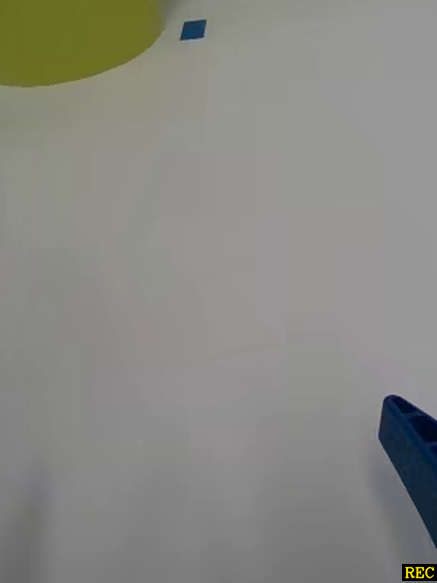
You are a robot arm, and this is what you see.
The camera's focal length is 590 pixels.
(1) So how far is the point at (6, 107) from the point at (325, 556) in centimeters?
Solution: 35.3 cm
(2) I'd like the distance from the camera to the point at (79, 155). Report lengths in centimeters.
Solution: 34.6 cm
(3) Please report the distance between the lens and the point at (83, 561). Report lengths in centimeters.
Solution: 18.3 cm
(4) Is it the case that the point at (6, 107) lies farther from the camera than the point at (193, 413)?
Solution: yep
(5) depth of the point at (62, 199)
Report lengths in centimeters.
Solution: 31.5 cm
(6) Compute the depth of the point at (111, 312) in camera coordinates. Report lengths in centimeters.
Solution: 25.4 cm
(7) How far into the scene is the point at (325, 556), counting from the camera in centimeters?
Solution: 17.9 cm
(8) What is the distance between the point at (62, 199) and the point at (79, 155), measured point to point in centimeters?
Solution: 4.4 cm
